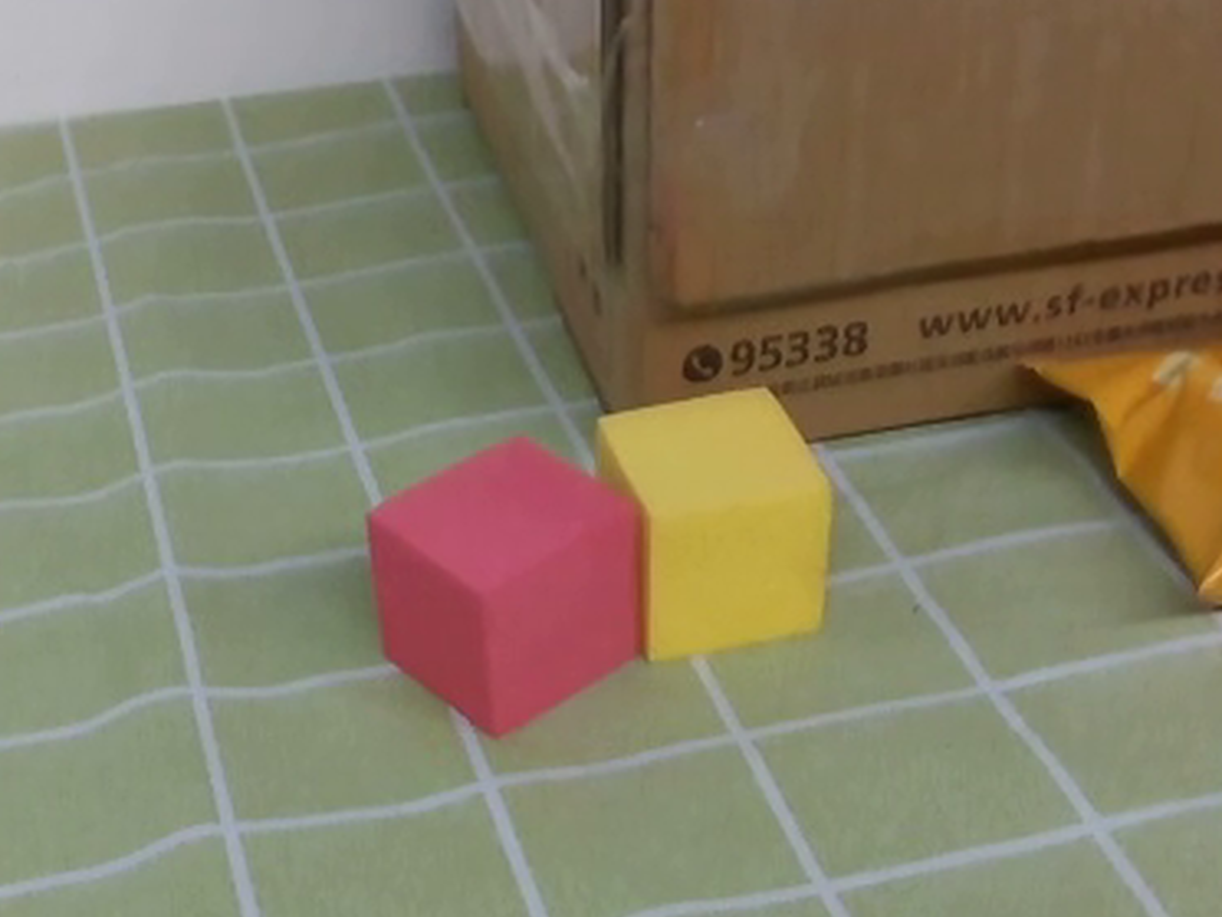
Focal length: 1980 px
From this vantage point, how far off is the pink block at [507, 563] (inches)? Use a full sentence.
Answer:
The estimated depth of the pink block at [507, 563] from the camera is 14.7 inches.
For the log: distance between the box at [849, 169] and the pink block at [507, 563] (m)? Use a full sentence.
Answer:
Between the box at [849, 169] and the pink block at [507, 563], the distance is 0.115 metres.
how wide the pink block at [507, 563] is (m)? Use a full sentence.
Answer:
From the image, the width of the pink block at [507, 563] is estimated at 0.059 metres.
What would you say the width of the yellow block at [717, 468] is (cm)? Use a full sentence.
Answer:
The real width of the yellow block at [717, 468] is roughly 3.6 centimetres.
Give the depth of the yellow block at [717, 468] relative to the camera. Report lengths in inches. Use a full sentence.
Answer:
The yellow block at [717, 468] sits 15.3 inches from the camera.
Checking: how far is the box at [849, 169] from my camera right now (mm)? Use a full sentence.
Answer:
The camera is separated from the box at [849, 169] by 407 millimetres.
